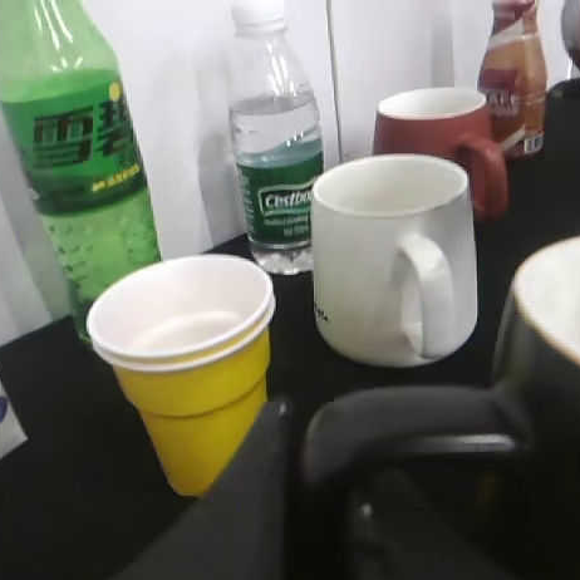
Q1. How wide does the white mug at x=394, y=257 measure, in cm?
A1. Something like 7.7 centimeters.

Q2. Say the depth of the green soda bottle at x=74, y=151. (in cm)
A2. I'd say 27.5 centimeters.

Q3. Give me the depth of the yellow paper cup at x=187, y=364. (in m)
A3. Depth: 0.201 meters.

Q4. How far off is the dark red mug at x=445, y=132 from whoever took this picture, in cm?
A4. That's 38.8 centimeters.

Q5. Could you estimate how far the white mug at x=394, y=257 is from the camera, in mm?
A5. Maybe 274 millimeters.

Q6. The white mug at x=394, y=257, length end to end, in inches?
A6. I'd guess 4.3 inches.

